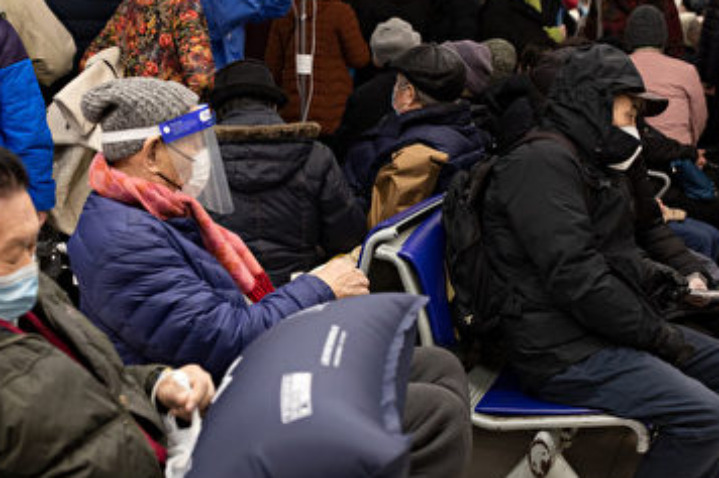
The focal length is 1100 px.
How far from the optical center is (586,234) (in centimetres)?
279

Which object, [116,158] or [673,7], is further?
[673,7]

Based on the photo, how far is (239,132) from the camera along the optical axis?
3.15 metres

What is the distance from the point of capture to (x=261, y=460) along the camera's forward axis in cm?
146

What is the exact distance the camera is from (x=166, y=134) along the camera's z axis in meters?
2.34

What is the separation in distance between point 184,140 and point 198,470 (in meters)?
1.01

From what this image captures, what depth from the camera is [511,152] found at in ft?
9.47

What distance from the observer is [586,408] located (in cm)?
286

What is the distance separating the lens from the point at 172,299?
7.38 feet

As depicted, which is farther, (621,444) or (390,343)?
(621,444)

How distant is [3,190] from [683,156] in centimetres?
374

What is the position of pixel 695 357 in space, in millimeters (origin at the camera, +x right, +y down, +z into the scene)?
(933, 331, 3096)

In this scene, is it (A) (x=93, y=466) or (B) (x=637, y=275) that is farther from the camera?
(B) (x=637, y=275)

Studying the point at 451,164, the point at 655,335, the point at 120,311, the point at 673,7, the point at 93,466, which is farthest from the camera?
the point at 673,7

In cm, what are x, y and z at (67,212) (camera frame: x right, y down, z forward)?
(-100, -9, 372)

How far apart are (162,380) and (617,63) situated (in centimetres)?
170

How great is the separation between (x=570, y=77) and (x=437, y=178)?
674 millimetres

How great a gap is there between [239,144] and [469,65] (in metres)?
1.60

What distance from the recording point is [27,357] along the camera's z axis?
1.62 meters

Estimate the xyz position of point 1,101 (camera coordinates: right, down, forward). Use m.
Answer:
(-1.04, -0.40, 3.15)

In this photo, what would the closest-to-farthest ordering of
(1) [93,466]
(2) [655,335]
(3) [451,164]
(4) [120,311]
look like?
1. (1) [93,466]
2. (4) [120,311]
3. (2) [655,335]
4. (3) [451,164]

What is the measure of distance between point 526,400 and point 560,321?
0.78 feet

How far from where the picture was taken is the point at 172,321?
224 centimetres
